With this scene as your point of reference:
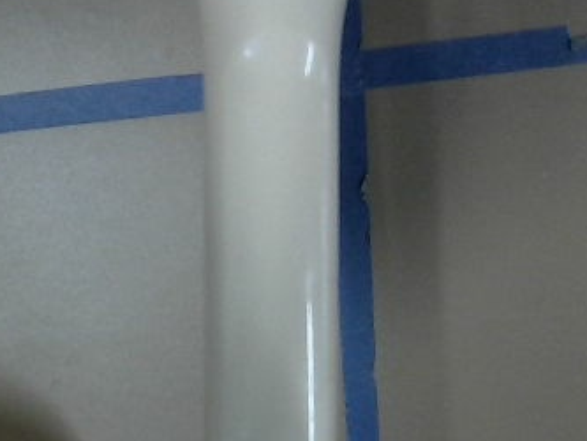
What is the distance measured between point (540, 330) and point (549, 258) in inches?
0.91

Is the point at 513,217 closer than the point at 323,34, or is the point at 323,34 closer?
the point at 323,34

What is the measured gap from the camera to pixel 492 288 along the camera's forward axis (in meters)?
0.234

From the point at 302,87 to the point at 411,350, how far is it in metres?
0.127

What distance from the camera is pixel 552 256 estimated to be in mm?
231

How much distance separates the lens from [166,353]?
23.7 cm

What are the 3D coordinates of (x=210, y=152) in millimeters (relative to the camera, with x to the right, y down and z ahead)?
(-14, -11, 137)

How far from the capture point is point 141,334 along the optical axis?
234mm

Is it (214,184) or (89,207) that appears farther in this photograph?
(89,207)

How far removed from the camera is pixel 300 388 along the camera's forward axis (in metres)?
0.137

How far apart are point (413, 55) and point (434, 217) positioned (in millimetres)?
45

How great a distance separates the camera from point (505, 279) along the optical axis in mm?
234

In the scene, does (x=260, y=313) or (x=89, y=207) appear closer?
(x=260, y=313)

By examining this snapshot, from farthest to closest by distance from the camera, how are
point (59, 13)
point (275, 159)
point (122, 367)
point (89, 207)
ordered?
point (122, 367), point (89, 207), point (59, 13), point (275, 159)

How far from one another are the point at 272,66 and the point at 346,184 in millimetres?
89

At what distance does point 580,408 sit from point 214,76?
173 millimetres

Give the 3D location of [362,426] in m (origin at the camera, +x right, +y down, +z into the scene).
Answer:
(0.021, 0.062, 0.251)

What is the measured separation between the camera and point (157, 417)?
246mm

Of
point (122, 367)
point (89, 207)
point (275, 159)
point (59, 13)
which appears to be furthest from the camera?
point (122, 367)

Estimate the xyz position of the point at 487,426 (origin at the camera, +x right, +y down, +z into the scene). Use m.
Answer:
(0.058, 0.062, 0.254)

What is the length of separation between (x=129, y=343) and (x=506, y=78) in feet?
0.410

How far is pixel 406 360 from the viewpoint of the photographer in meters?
0.243

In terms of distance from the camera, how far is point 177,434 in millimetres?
249
